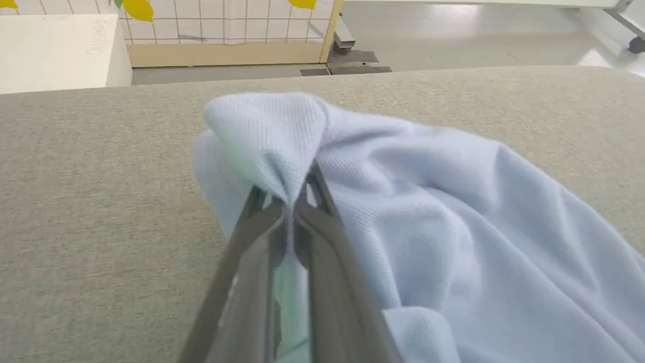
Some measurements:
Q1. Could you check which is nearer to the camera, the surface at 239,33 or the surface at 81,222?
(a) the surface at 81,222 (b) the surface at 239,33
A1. (a)

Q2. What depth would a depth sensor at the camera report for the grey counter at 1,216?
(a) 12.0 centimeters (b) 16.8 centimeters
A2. (b)

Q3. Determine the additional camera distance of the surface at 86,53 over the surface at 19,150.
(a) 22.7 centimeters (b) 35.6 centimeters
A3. (b)

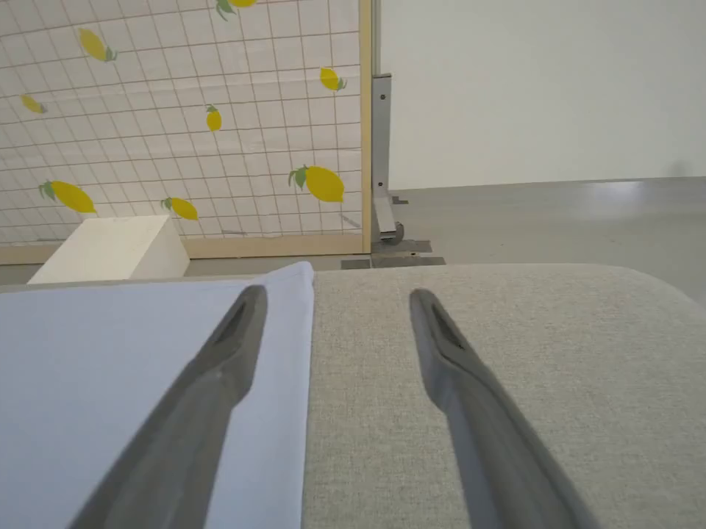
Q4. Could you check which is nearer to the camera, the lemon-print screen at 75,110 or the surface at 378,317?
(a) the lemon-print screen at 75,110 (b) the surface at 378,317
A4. (b)

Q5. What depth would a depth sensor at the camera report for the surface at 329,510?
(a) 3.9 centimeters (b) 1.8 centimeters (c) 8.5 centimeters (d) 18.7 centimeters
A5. (d)

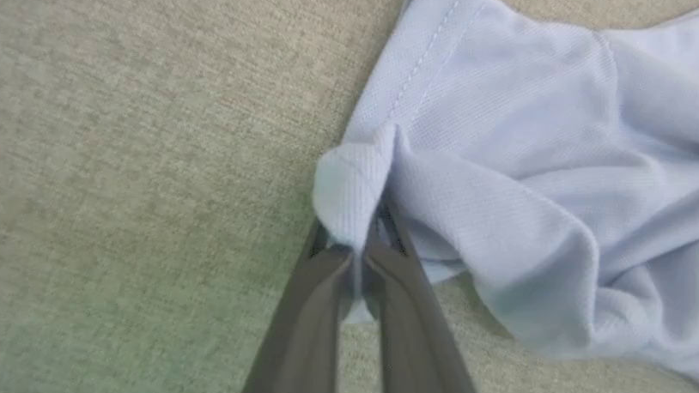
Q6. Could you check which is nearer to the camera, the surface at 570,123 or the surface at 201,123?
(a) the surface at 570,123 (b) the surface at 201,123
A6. (b)

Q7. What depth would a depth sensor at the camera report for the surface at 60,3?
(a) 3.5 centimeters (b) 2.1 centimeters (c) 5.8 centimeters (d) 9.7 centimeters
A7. (d)

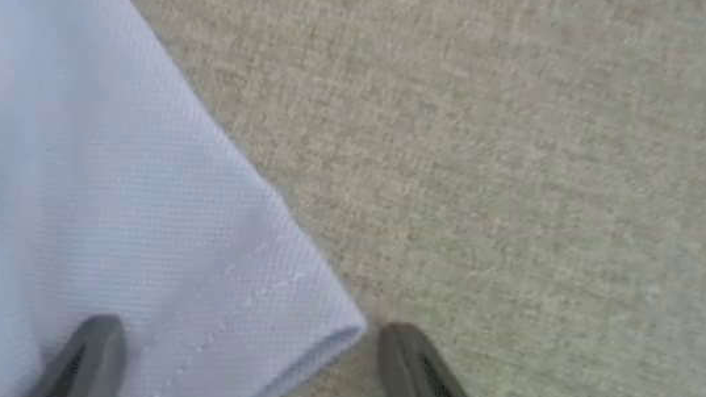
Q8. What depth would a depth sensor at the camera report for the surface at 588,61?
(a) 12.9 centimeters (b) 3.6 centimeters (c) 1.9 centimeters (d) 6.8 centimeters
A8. (a)

